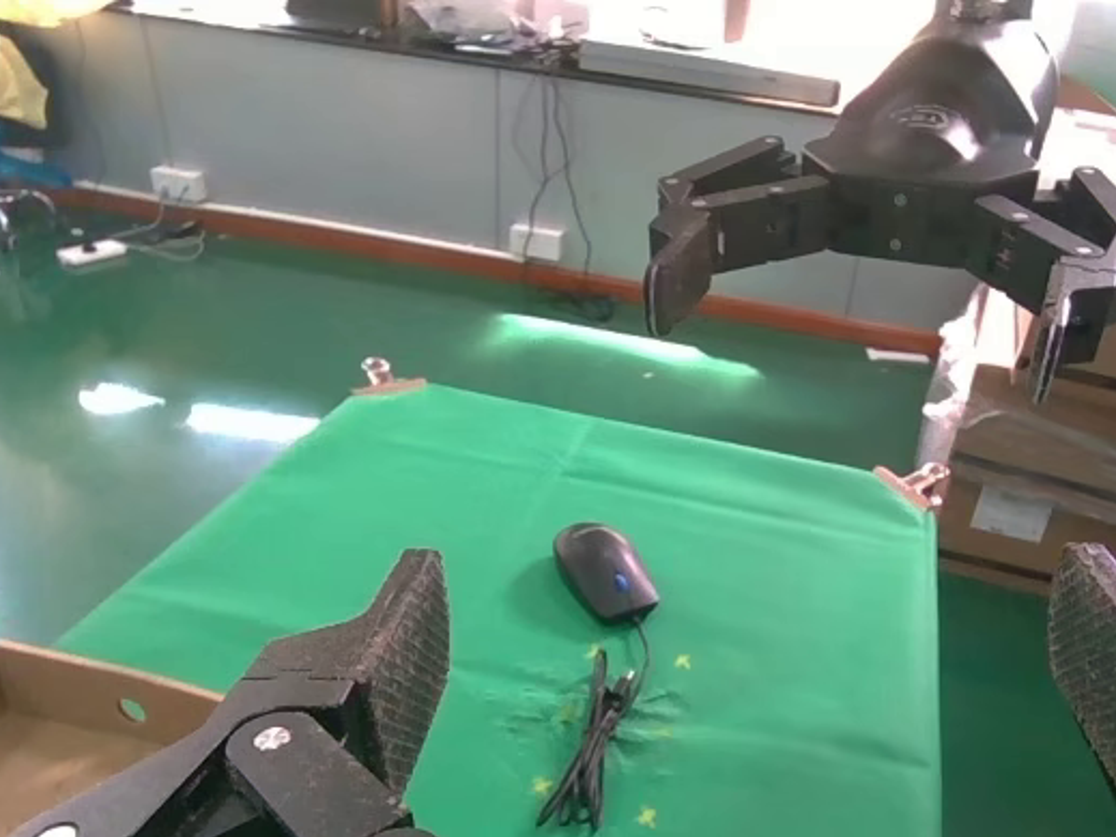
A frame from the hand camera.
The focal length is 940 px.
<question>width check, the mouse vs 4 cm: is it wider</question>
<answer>Yes.</answer>
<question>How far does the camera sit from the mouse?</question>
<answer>70 cm.</answer>
